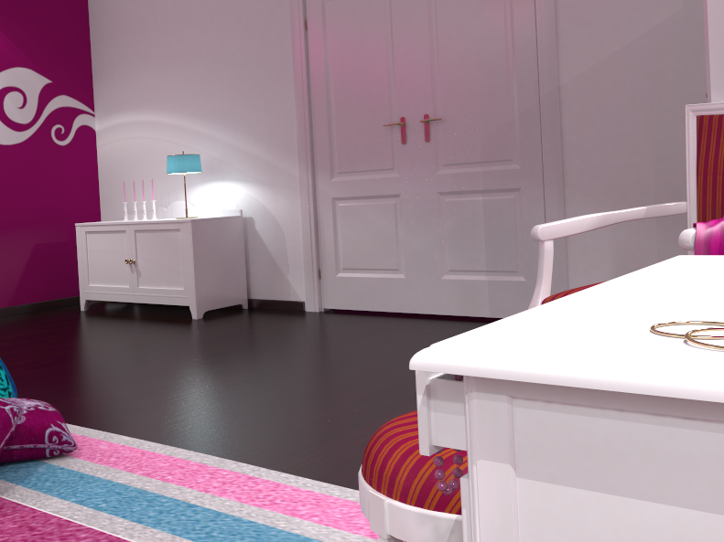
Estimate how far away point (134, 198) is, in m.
5.585
